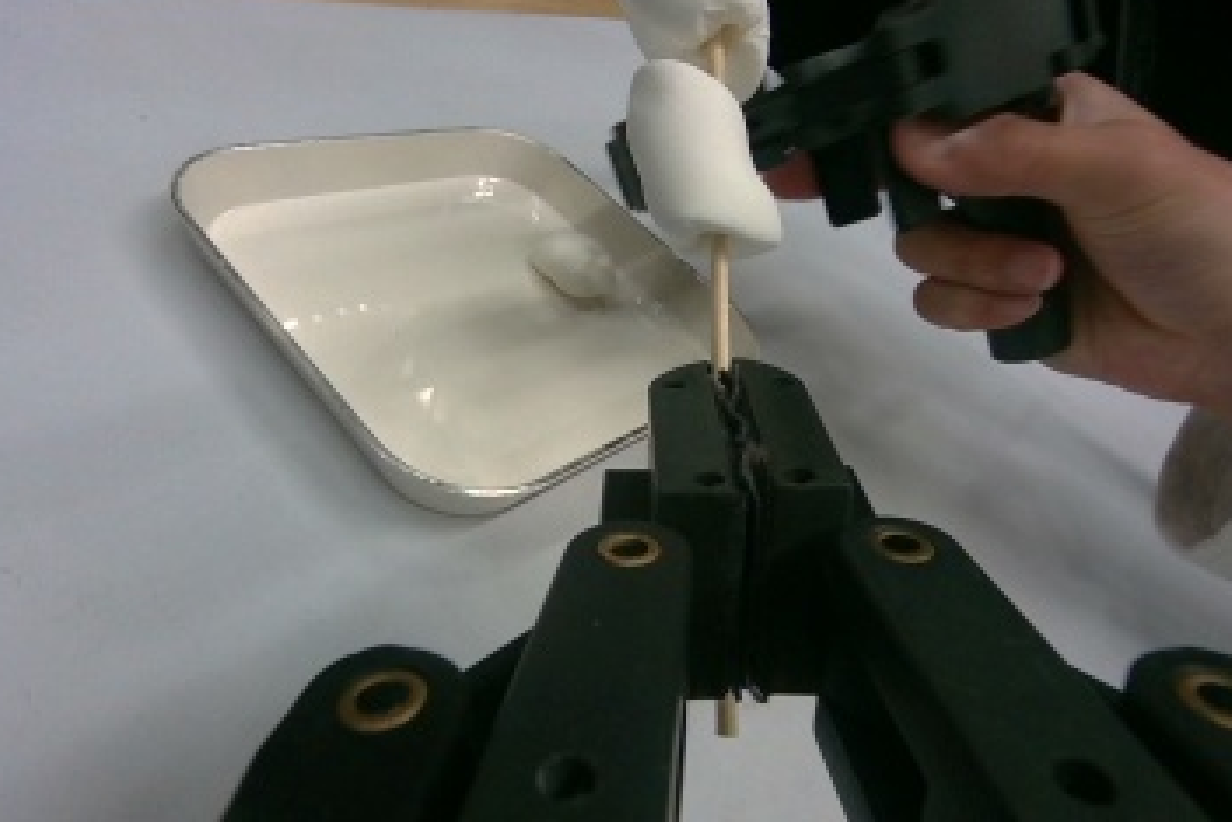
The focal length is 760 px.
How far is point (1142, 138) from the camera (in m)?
0.19
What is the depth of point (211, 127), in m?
0.27
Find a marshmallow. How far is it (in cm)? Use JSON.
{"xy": [705, 194], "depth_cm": 11.9}
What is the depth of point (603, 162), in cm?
36.7
